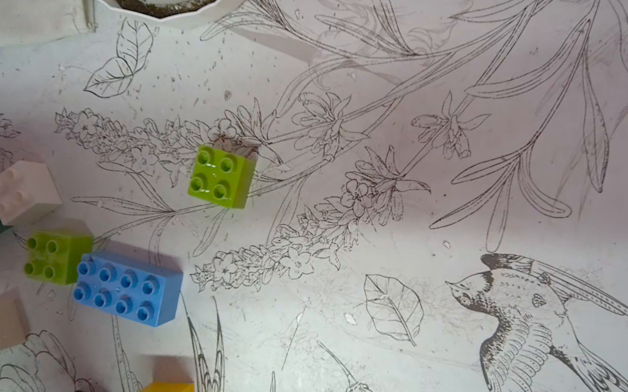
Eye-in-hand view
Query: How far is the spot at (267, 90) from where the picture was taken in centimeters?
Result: 25.0 cm
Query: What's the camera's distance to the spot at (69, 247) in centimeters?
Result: 25.9 cm
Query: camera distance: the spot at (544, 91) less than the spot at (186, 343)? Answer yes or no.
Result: yes
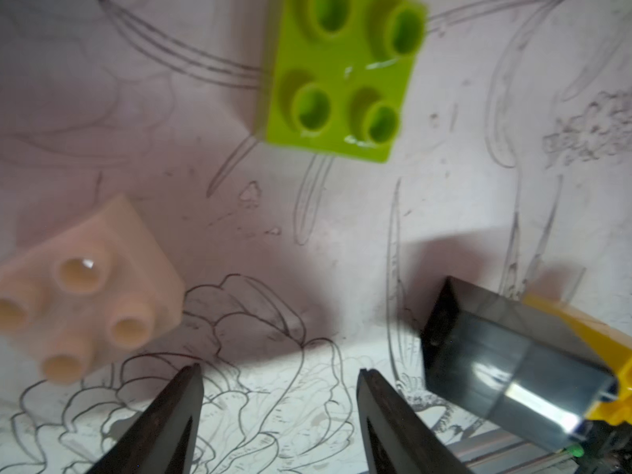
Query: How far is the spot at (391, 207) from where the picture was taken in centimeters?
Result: 9.9 cm
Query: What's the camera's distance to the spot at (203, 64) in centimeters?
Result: 6.3 cm
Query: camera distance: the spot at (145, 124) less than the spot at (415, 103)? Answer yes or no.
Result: yes
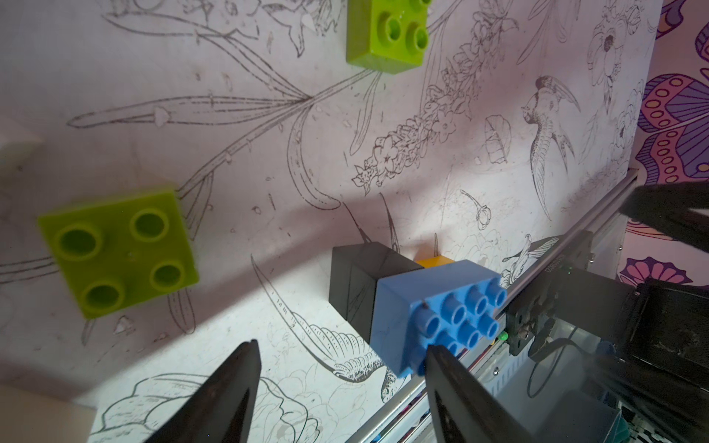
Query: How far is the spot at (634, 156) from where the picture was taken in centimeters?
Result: 41.0 cm
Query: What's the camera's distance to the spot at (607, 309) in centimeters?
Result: 25.7 cm
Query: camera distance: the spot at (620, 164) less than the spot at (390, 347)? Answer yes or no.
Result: no
